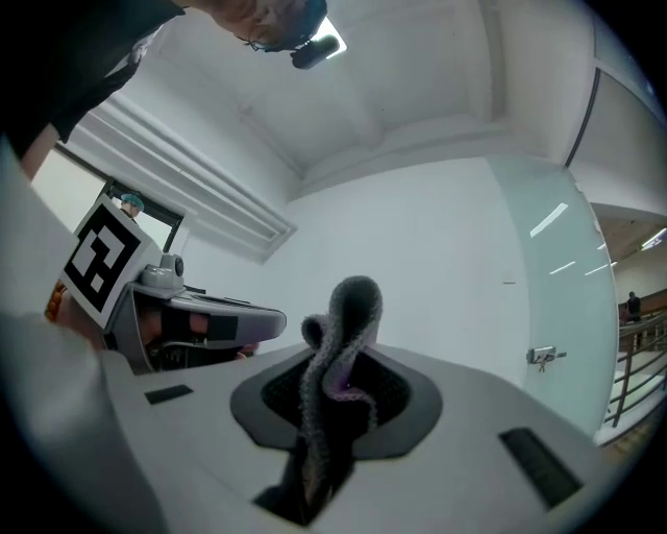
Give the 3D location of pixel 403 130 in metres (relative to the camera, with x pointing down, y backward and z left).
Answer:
(-1.853, -1.686, -0.920)

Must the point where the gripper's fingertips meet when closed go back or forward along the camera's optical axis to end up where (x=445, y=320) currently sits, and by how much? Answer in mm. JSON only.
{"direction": "forward", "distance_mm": 685}

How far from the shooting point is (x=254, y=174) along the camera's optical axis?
1826 millimetres

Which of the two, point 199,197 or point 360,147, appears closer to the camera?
point 199,197

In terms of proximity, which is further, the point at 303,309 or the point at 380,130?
the point at 380,130

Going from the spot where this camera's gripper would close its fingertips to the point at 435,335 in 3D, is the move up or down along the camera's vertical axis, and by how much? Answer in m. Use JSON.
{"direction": "down", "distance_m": 0.358}

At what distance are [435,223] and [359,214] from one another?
0.674 meters

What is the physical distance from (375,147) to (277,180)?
1.511m

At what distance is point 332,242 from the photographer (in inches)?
57.63

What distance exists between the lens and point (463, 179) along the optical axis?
0.994 m

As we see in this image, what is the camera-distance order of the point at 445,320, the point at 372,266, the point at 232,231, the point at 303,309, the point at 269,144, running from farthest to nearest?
1. the point at 269,144
2. the point at 232,231
3. the point at 303,309
4. the point at 372,266
5. the point at 445,320

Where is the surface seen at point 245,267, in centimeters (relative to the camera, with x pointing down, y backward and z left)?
(2.8, -175.1, 110.9)

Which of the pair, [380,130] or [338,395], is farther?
[380,130]

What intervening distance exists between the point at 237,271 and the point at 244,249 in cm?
29.1

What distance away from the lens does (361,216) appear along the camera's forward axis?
140.6 centimetres

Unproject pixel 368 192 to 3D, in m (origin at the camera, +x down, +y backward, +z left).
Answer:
(-0.726, -1.473, -0.312)

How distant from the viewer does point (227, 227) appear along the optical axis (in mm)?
1578

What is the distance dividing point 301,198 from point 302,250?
90.0 centimetres

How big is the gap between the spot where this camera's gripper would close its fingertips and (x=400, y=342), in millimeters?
967

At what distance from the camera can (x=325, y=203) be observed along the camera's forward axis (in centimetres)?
174.7

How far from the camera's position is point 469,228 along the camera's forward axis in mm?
873

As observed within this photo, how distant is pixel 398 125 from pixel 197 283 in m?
3.123

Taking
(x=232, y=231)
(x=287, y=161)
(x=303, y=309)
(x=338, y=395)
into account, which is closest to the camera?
(x=338, y=395)

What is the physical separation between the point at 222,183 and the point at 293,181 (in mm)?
1424

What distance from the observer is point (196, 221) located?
4.222ft

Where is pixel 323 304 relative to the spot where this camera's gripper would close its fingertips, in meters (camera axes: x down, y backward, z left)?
(0.266, -1.163, 0.104)

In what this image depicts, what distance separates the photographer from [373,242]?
1.237 meters
